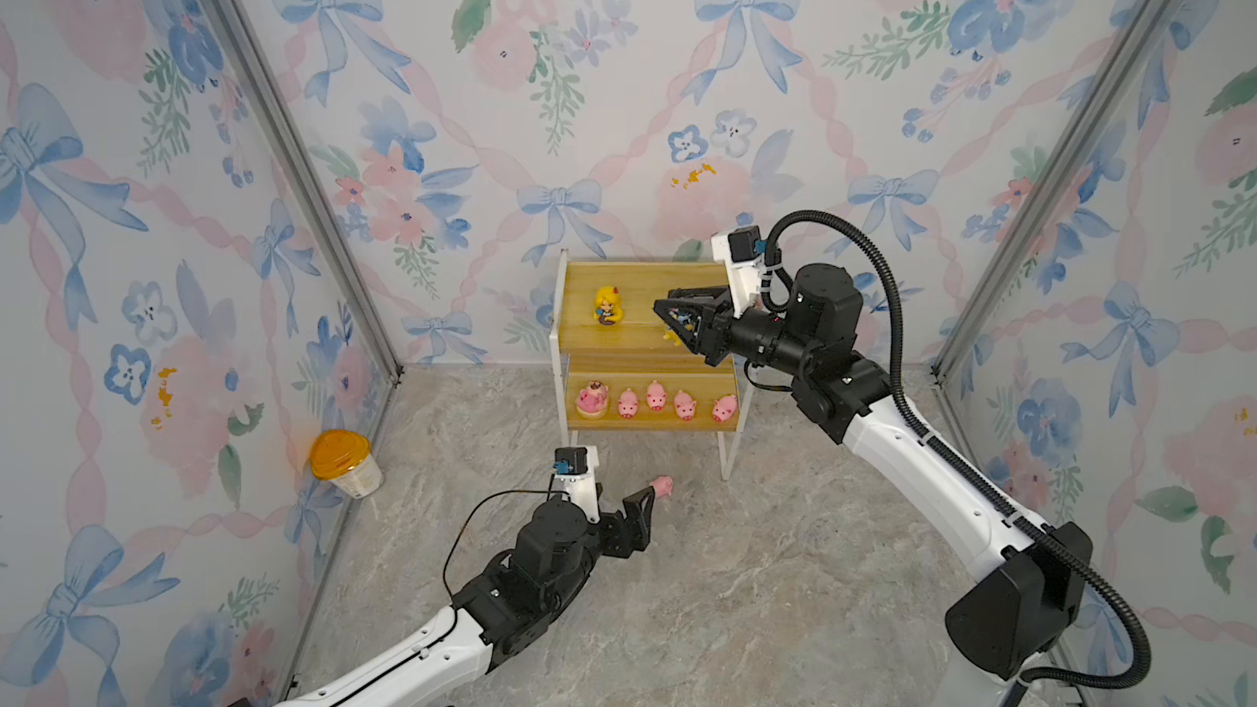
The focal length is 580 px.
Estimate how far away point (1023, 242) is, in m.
0.99
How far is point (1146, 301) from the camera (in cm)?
78.8
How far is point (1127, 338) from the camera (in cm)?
80.9
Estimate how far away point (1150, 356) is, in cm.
76.7
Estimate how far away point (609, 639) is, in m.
0.88
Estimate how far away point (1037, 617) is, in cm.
47.0
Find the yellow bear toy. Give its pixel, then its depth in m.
(608, 298), 0.787 m
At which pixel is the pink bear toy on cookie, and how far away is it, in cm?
(591, 401), 92.4 cm
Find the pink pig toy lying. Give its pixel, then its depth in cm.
(685, 407), 92.8 cm
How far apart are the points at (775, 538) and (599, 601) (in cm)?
31.7
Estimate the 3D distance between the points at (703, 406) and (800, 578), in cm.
32.4
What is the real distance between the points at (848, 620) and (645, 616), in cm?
31.5
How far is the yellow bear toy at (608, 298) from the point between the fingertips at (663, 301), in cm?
10.9
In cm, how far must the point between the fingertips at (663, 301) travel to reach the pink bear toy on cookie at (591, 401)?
26.5
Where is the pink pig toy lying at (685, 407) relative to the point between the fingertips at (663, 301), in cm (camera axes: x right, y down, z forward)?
4.6, 12.2, 22.0
